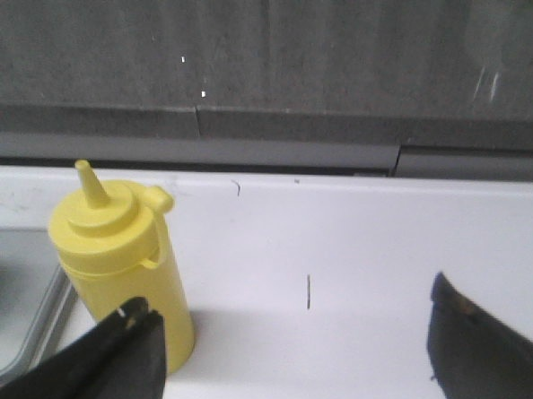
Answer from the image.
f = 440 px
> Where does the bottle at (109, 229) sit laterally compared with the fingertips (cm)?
9.7 cm left to line up with the bottle at (109, 229).
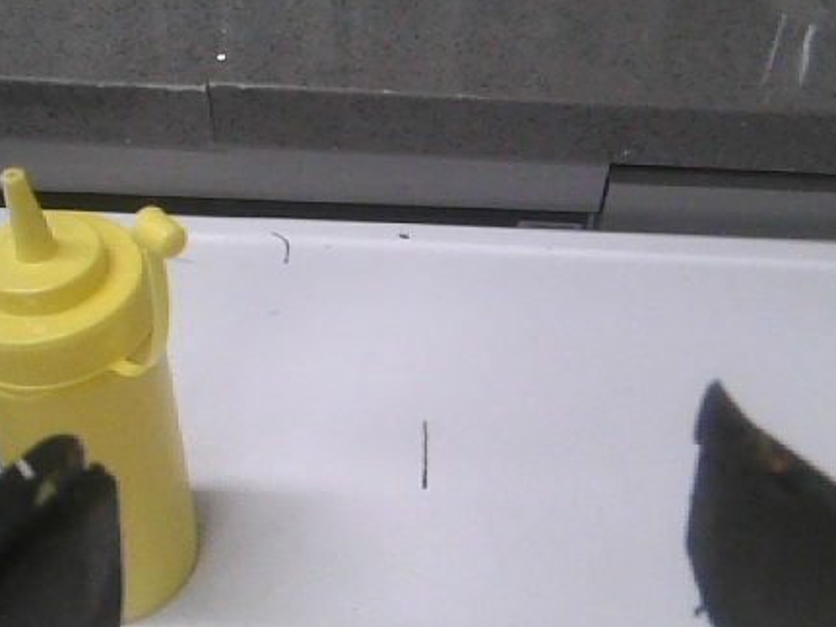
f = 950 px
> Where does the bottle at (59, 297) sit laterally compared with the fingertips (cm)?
9.5 cm left to line up with the bottle at (59, 297).
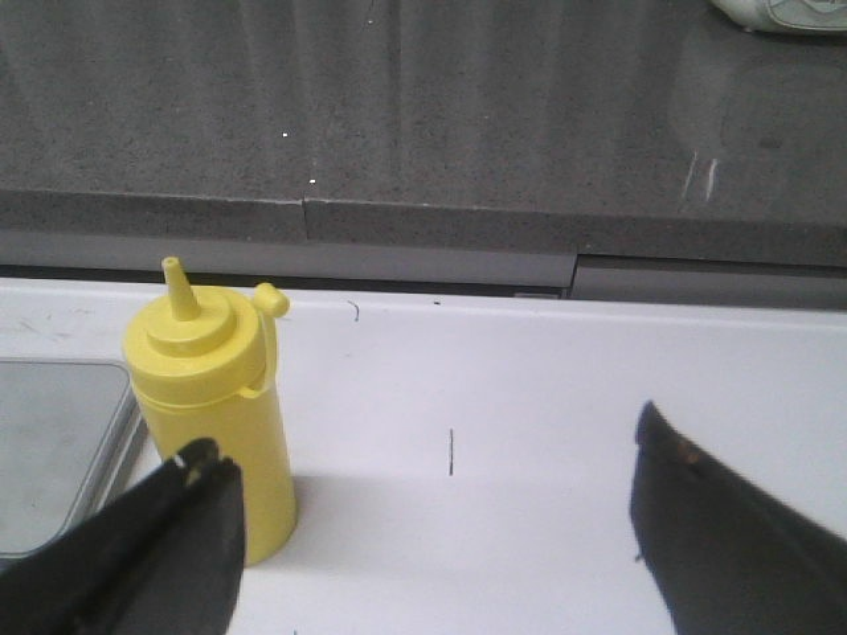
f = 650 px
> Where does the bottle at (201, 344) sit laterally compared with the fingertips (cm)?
9.6 cm left to line up with the bottle at (201, 344).
